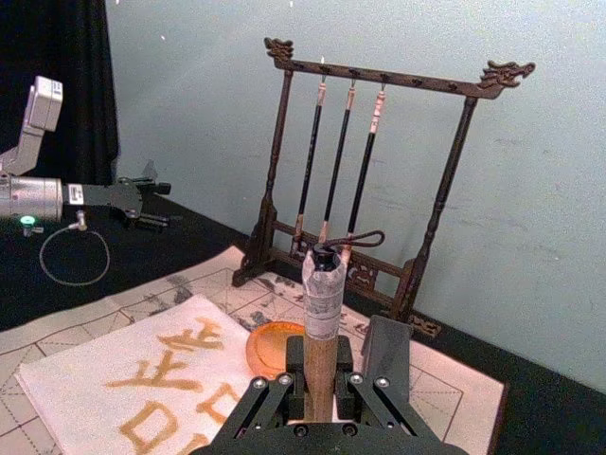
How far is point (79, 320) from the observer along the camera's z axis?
1.517 feet

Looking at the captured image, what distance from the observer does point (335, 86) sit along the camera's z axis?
24.49 inches

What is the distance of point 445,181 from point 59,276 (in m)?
0.555

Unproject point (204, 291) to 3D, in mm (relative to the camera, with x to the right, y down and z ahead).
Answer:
(-147, 97, 571)

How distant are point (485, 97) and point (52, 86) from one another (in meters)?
0.459

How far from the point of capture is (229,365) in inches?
16.88

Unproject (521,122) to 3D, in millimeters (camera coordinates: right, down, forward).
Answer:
(287, -137, 481)

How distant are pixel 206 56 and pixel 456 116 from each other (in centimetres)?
52.2

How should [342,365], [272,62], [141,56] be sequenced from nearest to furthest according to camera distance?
[342,365]
[272,62]
[141,56]

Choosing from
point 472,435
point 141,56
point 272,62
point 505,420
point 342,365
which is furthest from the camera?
point 141,56

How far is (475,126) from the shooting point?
0.513 m

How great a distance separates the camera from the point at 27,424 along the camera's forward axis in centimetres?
32.8

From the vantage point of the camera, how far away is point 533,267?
0.509 metres

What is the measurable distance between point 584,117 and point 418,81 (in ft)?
0.681

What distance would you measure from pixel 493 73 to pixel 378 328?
0.308 m

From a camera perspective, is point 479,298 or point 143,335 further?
point 479,298

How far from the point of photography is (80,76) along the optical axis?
3.023 ft

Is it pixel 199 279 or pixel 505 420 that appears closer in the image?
pixel 505 420

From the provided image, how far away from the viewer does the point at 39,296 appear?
1.636 feet

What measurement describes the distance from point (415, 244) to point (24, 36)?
975 millimetres

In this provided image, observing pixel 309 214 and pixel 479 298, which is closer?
pixel 479 298

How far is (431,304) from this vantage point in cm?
60.5

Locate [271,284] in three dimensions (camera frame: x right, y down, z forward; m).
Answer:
(-0.049, 0.094, 0.619)
